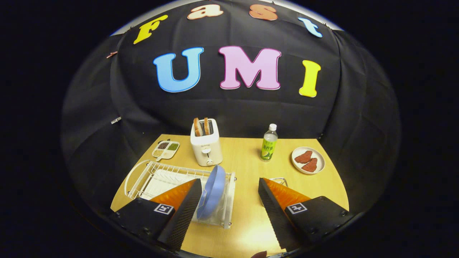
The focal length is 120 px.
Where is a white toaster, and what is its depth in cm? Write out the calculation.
Position in the image: (206, 143)
Opposite edges: (191, 145), (219, 140)
Apparent span = √((219 − 191)² + (145 − 140)²) = 28 px
True span ≈ 11.4 cm
Distance = focal length × true span / apparent span = 120 × 11.4 / 28 = 48.9 cm
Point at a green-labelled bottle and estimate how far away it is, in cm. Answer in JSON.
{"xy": [269, 143], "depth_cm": 48.3}
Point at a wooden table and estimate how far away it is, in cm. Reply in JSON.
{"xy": [247, 168], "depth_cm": 52.1}
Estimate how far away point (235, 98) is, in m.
0.663
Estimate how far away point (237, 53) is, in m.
0.486
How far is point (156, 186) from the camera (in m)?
0.396
